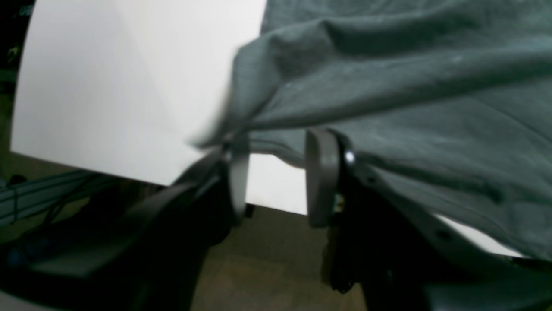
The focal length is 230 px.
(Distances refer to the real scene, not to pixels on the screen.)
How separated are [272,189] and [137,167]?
114mm

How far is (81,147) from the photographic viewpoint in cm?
19.2

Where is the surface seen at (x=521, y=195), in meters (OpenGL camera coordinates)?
(0.182, -0.028, -0.174)

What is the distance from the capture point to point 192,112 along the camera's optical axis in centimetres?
18.7

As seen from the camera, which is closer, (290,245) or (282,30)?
(282,30)

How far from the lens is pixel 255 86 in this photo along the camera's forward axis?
17.7cm

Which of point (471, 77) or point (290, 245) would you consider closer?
point (471, 77)

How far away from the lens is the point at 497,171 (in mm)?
174

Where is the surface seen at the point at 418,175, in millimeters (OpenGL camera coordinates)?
(104, -13, -176)

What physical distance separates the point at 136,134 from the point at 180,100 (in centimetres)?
4.6

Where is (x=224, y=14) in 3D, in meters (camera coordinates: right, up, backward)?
(-0.043, 0.110, -0.178)

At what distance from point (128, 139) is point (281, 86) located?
13.2 centimetres

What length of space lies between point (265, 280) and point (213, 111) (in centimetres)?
82.5

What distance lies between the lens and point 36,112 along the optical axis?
0.624ft

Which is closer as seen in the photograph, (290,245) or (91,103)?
(91,103)

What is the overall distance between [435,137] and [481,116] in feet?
0.126

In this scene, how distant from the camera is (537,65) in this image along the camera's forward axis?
171mm

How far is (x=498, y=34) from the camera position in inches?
6.84

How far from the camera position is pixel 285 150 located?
0.183 metres

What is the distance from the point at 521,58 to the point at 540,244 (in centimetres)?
13.9

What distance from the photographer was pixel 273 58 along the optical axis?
174 mm
